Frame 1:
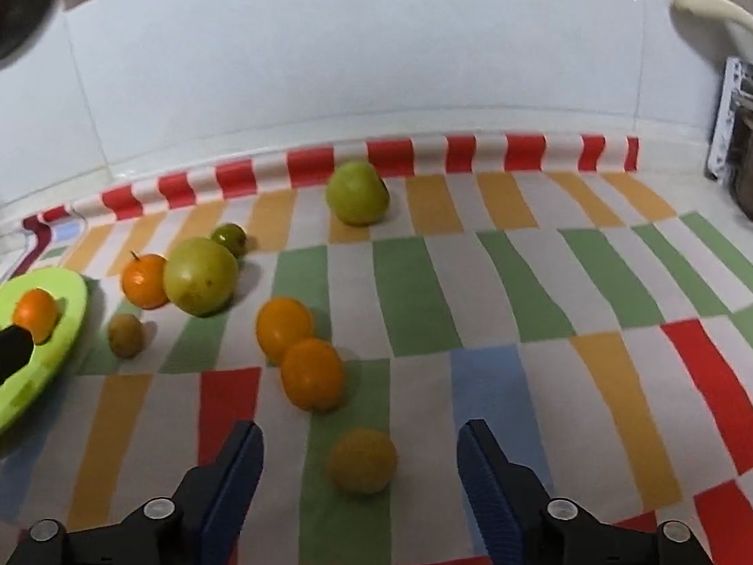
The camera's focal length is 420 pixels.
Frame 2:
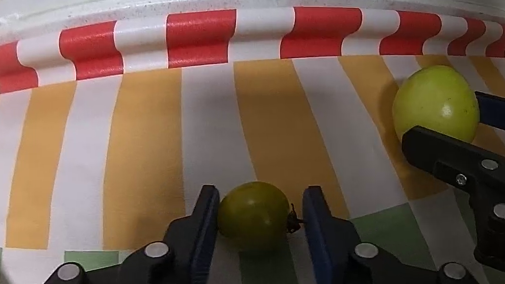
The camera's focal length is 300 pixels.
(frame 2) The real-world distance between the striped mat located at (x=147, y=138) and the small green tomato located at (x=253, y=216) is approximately 7.4 cm.
